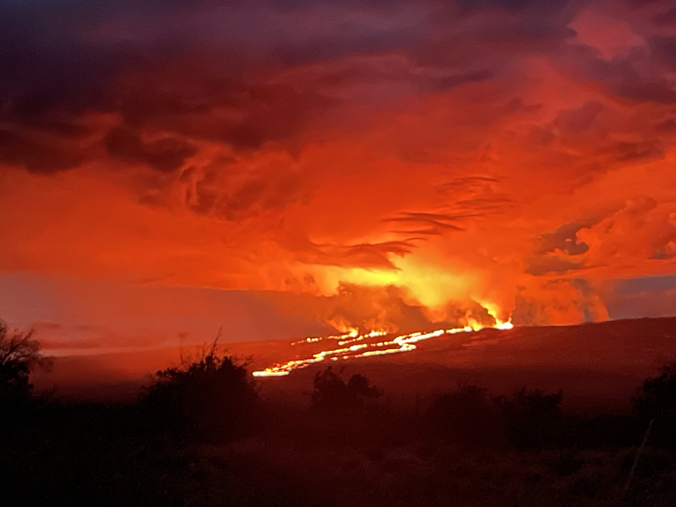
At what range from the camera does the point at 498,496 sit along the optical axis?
19.8 metres

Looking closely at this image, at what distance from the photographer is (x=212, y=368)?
4150 cm

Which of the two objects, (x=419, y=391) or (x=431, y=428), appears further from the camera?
(x=419, y=391)

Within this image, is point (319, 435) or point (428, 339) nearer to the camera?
point (319, 435)

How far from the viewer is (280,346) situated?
72.0 m

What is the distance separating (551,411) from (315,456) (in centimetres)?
1548

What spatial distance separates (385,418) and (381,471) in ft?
57.9

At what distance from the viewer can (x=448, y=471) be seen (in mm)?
23625

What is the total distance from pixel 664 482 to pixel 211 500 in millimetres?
11555

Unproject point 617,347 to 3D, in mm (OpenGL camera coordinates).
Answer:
(27494, -9237, -71829)

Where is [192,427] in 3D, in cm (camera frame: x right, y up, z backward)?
(-736, -883, -3729)

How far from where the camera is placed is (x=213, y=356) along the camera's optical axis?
42.5 m

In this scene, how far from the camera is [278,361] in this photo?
65.4 meters

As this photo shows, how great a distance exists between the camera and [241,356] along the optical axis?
43734 mm

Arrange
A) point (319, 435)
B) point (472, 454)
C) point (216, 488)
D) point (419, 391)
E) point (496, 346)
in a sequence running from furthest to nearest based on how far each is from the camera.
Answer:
point (496, 346) > point (419, 391) > point (319, 435) > point (472, 454) > point (216, 488)

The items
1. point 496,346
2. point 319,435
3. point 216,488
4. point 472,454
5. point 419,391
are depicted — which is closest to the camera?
point 216,488

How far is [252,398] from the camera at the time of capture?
135 feet

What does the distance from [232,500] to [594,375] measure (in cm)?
5409

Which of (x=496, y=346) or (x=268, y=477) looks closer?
(x=268, y=477)

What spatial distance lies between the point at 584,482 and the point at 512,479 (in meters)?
2.37

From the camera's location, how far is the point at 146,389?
144 ft

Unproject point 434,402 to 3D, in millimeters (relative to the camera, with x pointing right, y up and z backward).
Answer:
(5543, -8614, -42241)

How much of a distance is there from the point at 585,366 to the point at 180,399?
43007 mm
